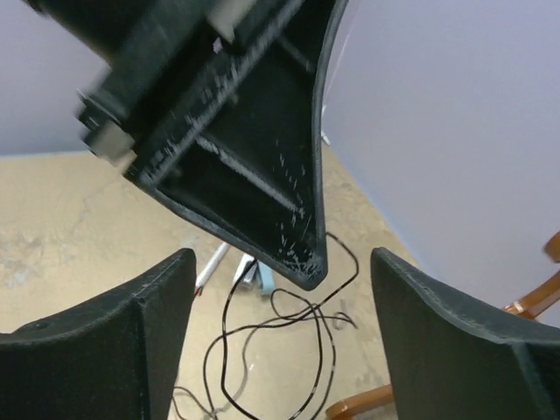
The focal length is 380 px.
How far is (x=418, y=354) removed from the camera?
0.313ft

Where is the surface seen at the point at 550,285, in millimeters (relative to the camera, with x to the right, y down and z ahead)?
(239, 67, 327)

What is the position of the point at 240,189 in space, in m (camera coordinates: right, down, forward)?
(-0.014, -0.007, 0.135)

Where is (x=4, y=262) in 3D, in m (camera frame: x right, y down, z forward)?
(-0.336, 0.065, 0.464)

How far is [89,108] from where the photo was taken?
0.316 ft

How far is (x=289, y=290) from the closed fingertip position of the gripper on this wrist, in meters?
0.391

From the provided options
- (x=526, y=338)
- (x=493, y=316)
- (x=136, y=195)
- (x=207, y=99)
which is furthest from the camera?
(x=136, y=195)

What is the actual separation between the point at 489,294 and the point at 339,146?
16.08 inches

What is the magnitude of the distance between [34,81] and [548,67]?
690 millimetres

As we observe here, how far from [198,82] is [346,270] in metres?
0.500

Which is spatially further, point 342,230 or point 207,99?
point 342,230

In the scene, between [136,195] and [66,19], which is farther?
[136,195]

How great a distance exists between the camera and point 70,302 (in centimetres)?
44.7

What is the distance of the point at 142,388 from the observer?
9.4 centimetres

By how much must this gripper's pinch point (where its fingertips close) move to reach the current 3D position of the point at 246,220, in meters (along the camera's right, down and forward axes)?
(-0.013, -0.014, -0.010)

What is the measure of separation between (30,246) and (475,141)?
1.990 feet

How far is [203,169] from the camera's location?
0.130 m

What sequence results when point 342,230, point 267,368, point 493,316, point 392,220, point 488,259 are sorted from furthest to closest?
1. point 392,220
2. point 342,230
3. point 488,259
4. point 267,368
5. point 493,316

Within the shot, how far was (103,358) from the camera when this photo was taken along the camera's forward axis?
75 millimetres

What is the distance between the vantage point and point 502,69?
47.2 cm

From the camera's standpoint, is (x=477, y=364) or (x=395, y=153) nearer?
(x=477, y=364)

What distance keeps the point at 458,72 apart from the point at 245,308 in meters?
0.438

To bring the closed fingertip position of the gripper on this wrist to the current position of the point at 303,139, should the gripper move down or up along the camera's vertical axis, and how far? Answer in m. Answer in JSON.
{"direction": "up", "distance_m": 0.042}

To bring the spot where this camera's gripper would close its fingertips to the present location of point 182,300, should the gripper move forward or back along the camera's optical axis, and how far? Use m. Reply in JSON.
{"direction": "back", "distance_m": 0.020}

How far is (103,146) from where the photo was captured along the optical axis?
99 millimetres

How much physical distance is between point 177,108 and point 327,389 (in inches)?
16.32

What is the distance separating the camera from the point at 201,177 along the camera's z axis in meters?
0.131
